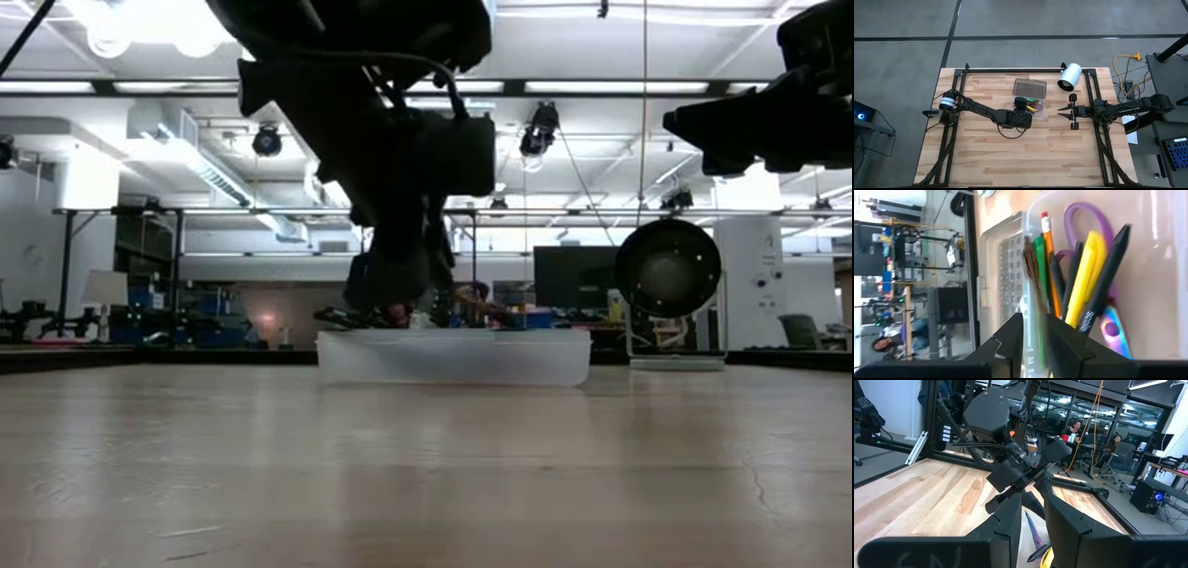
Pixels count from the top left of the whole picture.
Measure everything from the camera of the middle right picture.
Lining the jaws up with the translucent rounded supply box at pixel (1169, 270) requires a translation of 9.6 centimetres right and 2.4 centimetres up.
